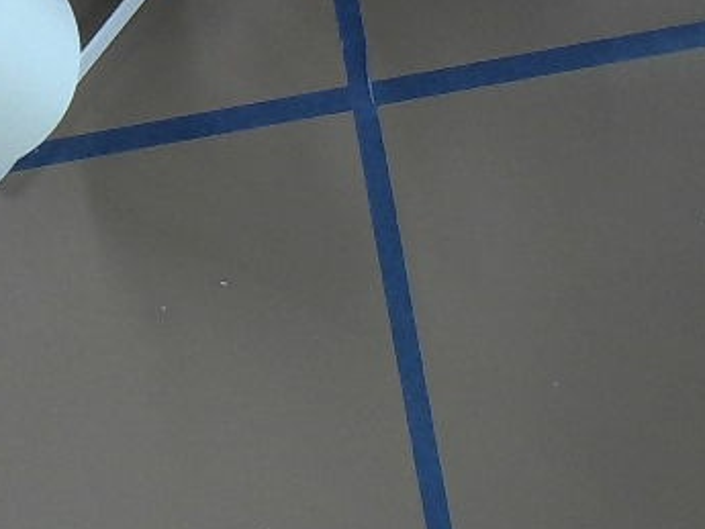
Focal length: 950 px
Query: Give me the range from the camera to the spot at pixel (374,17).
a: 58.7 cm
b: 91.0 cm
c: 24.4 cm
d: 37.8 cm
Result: d: 37.8 cm
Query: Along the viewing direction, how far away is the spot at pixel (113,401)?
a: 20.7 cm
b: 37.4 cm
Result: b: 37.4 cm
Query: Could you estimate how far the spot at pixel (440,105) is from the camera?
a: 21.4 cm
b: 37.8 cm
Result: b: 37.8 cm
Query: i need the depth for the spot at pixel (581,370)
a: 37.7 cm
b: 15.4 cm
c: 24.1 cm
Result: a: 37.7 cm
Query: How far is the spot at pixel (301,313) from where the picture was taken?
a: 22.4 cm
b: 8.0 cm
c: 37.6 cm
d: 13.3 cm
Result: c: 37.6 cm
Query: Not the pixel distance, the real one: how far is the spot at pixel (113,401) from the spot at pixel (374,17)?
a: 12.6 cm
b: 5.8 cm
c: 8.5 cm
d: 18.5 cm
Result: d: 18.5 cm
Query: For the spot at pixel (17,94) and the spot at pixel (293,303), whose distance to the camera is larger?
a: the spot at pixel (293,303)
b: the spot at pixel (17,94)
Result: a: the spot at pixel (293,303)
